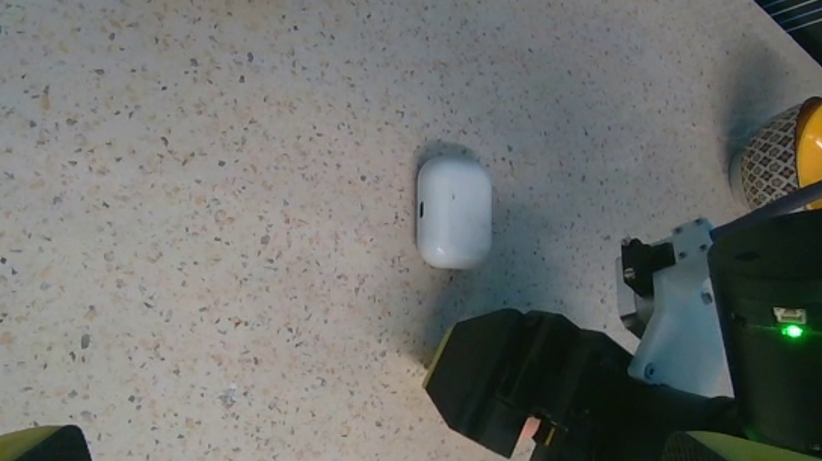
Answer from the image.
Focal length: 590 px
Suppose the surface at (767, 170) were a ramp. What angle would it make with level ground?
roughly 69°
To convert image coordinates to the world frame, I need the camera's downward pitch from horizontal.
roughly 52°
